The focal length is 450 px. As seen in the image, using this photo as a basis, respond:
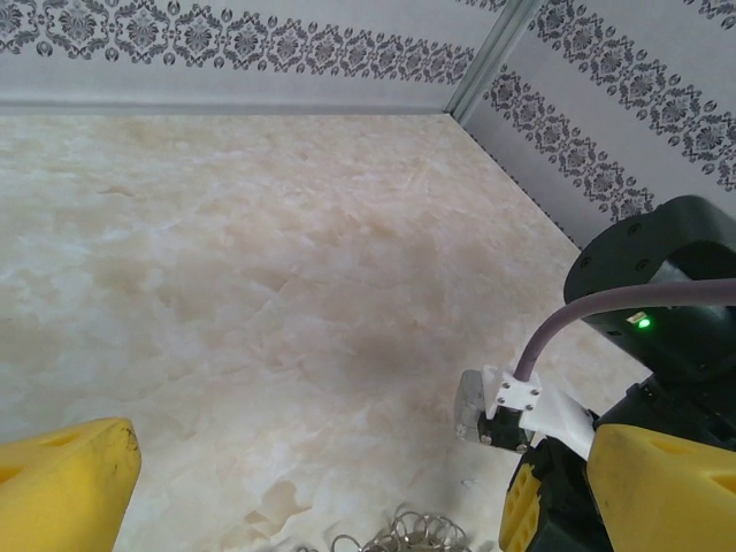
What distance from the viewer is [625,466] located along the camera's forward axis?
0.272 feet

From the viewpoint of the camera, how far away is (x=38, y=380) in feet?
0.966

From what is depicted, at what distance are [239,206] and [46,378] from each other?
0.779 ft

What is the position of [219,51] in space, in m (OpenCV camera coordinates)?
(-0.169, -0.273, 0.536)

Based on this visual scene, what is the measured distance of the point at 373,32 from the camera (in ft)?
2.110

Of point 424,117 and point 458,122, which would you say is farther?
point 458,122

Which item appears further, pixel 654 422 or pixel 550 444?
pixel 550 444

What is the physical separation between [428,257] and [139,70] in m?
0.390

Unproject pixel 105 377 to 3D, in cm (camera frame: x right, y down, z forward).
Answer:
(-17.7, 6.8, 31.2)

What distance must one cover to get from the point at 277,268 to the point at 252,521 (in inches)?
8.71

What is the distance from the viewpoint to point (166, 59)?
0.509m

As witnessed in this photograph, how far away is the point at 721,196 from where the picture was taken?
60.8 centimetres

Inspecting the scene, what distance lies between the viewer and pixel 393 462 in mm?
356

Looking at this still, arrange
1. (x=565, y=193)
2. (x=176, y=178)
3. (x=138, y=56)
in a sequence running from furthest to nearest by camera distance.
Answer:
(x=565, y=193), (x=138, y=56), (x=176, y=178)

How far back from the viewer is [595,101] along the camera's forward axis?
703 mm

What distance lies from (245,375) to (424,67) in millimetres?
623

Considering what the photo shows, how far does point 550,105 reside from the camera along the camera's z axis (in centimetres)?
75.6

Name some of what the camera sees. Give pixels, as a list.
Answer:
- wire rings [420, 533]
